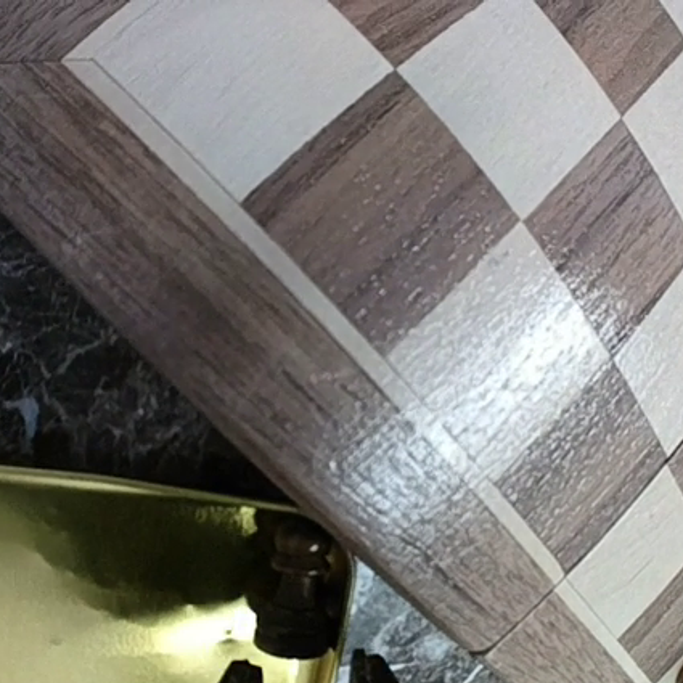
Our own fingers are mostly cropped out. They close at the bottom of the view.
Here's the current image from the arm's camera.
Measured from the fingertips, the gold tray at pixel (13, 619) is 2.6 in away.
